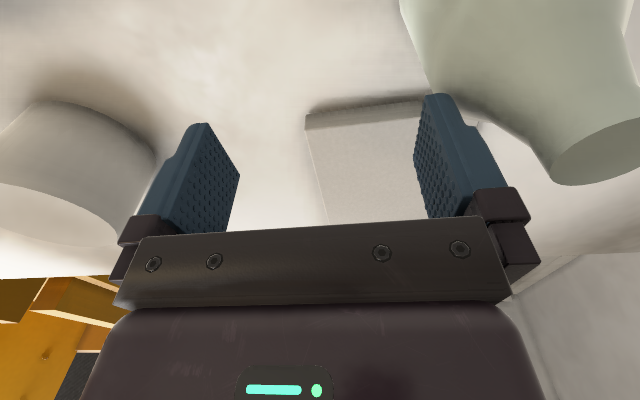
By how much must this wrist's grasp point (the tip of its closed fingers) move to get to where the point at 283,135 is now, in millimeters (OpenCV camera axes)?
(-34, -33, 121)

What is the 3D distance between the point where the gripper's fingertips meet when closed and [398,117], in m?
0.107

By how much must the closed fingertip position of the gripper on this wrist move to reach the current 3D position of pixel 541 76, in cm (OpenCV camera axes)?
(6.6, -0.7, -5.2)

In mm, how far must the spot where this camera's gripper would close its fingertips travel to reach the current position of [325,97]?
103

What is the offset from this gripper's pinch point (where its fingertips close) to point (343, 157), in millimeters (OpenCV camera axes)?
(23, -10, 113)

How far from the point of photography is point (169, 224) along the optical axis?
93mm

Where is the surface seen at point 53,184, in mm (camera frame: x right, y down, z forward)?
(-192, -11, 188)

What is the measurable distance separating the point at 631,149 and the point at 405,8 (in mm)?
124

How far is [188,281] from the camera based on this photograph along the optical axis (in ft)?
0.218

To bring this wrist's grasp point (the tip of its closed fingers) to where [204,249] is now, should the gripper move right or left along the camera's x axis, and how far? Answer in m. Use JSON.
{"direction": "left", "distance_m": 0.030}

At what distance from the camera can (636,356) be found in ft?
5.849

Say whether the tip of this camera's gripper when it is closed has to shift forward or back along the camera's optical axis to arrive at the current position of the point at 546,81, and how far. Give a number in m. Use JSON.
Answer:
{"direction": "back", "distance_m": 0.053}

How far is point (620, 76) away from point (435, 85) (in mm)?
56

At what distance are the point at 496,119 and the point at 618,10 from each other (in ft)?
0.131

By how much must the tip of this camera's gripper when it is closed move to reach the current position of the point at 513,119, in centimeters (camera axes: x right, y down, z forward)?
(6.5, 0.3, -4.3)

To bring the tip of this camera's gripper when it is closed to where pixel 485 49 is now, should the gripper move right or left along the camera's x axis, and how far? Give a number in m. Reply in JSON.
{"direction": "right", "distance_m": 0.057}

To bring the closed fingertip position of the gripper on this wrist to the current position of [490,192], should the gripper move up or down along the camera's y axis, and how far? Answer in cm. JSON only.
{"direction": "down", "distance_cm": 2.7}

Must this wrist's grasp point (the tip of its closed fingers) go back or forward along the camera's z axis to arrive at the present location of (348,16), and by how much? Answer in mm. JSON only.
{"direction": "forward", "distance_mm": 39}

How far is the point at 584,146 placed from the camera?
0.067 meters

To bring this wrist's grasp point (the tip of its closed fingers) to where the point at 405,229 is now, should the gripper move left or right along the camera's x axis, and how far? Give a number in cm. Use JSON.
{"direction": "right", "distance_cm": 2.3}
